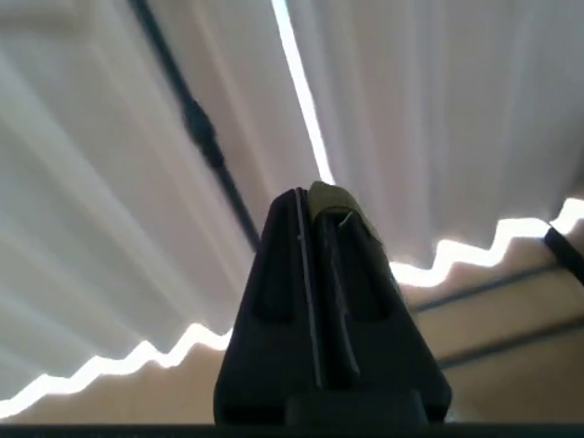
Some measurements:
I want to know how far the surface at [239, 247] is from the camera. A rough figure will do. around 93 centimeters
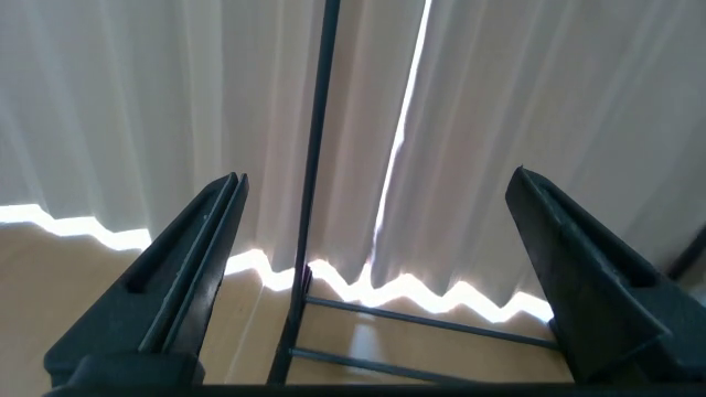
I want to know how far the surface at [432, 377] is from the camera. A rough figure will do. around 85 centimeters
